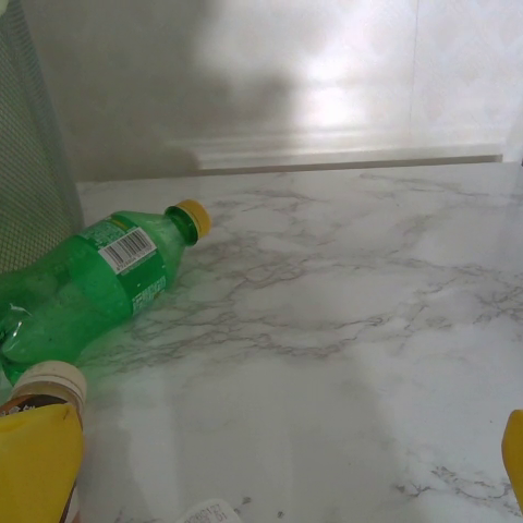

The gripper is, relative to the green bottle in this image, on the right.
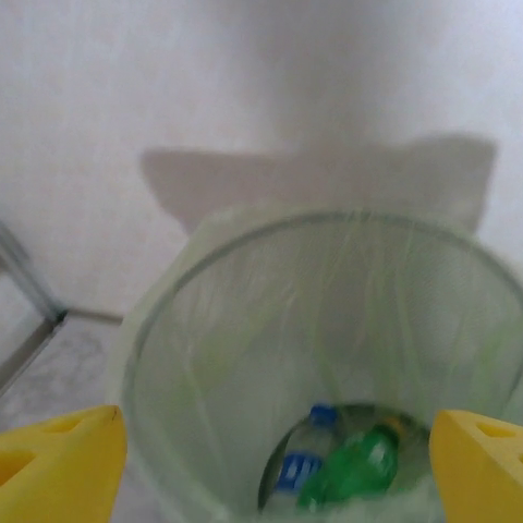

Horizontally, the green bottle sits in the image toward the right.
